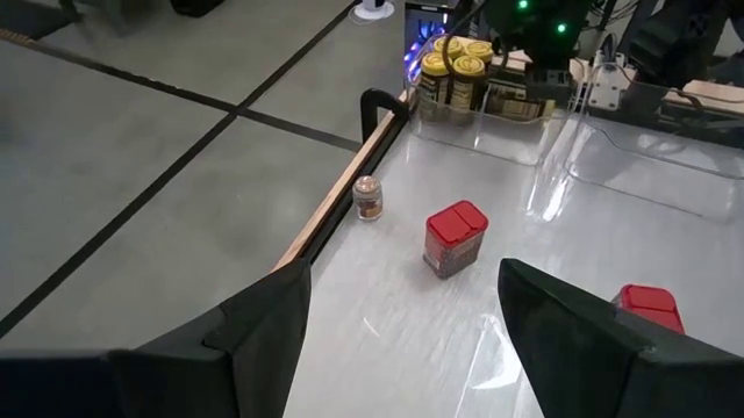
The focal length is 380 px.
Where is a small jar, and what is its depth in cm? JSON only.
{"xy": [367, 187], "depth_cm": 51.4}
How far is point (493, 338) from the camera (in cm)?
43.8
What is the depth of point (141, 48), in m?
2.714
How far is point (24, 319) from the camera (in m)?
1.435
